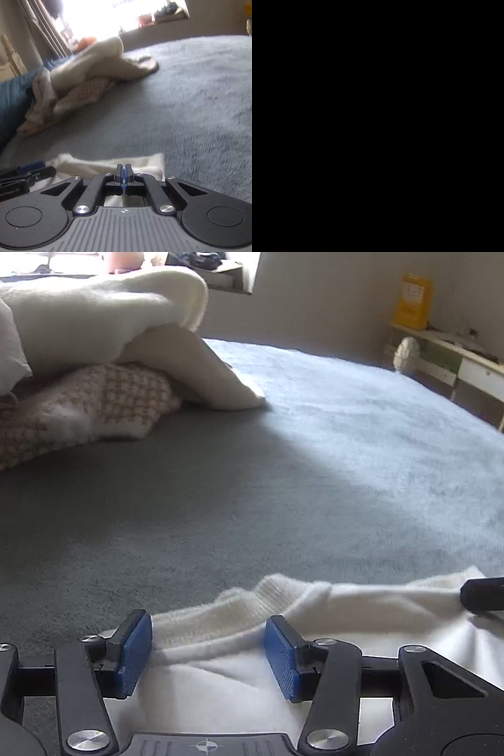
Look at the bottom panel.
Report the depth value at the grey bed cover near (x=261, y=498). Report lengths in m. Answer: 0.298 metres
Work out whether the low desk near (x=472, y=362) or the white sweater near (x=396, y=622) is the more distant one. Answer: the low desk
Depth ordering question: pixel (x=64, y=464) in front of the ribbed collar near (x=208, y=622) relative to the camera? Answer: no
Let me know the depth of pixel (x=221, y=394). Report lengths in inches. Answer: 17.1 inches
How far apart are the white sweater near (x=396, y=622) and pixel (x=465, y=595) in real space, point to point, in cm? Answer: 5.3 centimetres
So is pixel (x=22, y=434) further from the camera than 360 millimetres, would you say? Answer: no
